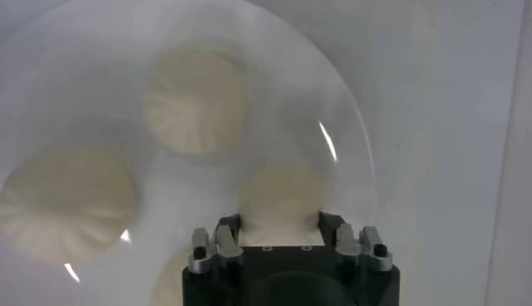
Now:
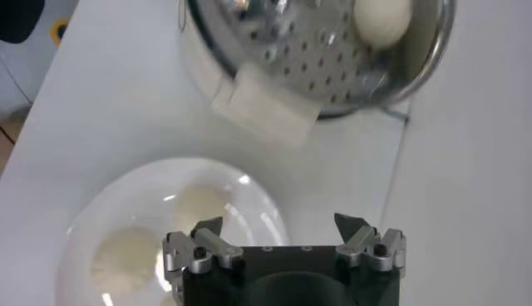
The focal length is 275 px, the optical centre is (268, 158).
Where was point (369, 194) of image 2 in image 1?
[491, 45]
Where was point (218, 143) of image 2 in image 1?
out of view
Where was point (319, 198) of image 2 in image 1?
[406, 58]
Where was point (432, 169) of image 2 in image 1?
out of view
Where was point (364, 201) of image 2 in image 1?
[483, 57]
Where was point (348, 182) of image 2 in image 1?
[452, 25]
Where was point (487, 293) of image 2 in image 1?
out of view
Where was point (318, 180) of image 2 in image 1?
[400, 27]
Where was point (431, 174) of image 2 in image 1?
out of view
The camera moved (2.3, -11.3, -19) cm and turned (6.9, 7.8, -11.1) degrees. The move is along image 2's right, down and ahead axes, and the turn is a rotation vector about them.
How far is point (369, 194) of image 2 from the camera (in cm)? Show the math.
In image 1: (491, 45)
Lens distortion: small
With the camera's turn undone = (491, 45) rotated by (-6.9, -7.8, 11.1) degrees = (441, 126)
Disparity in x = 441 - 369 = 72 px
Pixels from centre = 441 - 268 = 173 px
Depth = (focal length × move right - pixels from centre × move ahead) / disparity = (275 × 2.3 - 173 × (-19)) / 72 = (632.5 - (-3287)) / 72 = 3919.5 / 72 = 54.4 cm
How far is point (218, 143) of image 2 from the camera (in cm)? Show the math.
In image 1: out of view, so can't triangulate
Depth by eye ≈ 42.2 cm
